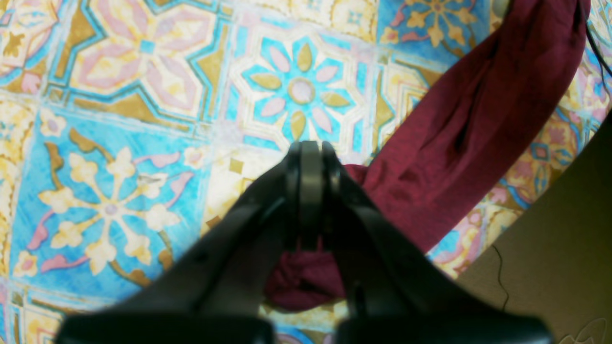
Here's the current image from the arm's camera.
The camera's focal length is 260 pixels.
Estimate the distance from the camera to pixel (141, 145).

0.139 m.

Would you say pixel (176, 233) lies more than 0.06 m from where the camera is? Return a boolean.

True

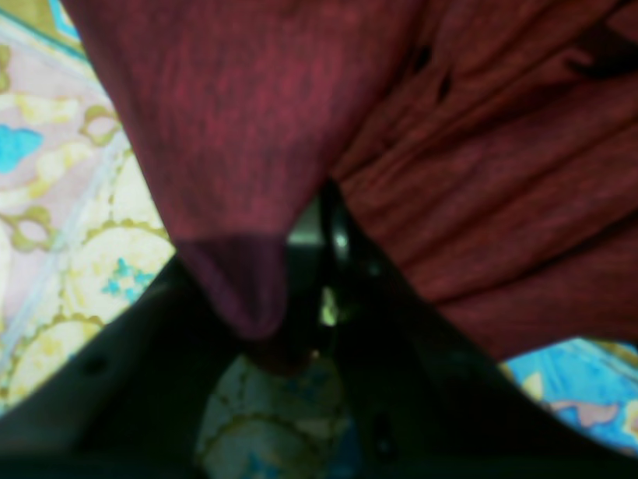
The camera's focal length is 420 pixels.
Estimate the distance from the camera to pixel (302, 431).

0.108 m.

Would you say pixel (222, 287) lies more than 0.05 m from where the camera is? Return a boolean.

True

